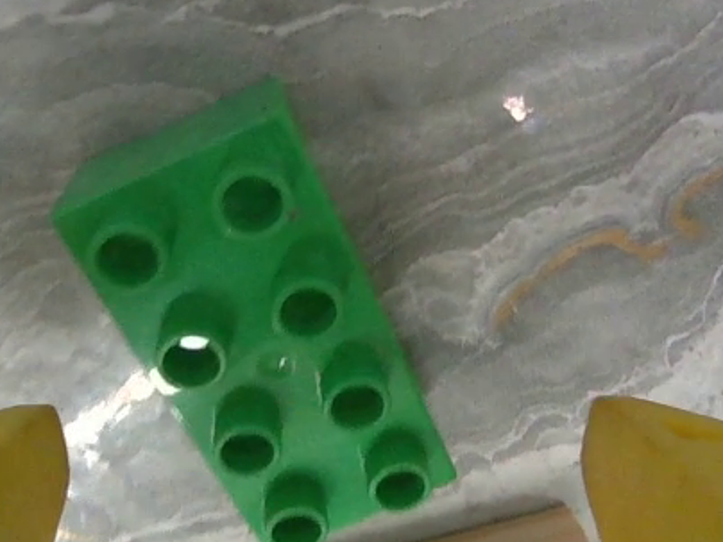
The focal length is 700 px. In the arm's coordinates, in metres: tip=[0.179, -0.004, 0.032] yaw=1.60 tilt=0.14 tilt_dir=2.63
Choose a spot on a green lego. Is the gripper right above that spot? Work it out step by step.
Green lego: pixel (203, 229)
Where the gripper would land: (324, 419)
Gap right in the picture ≈ -0.015 m
Gap up in the picture ≈ 0.029 m
Picture right, in the arm's axes = (cos(yaw), sin(yaw)) = (cos(1.60), sin(1.60)) = (-0.029, 1.000)
Picture up, in the arm's axes = (-sin(yaw), cos(yaw)) = (-1.000, -0.029)
Move = gap right * picture right + gap up * picture up = -0.015 * (-0.029, 1.000) + 0.029 * (-1.000, -0.029) = (-0.029, -0.016) m
New position = tip + move = (0.179, -0.004) + (-0.029, -0.016) = (0.150, -0.020) m
Length of the move = sqrt((-0.029)^2 + (-0.016)^2) = 0.033 m
Lined up (within 0.02 m)? 0.033 >= 0.02, so no
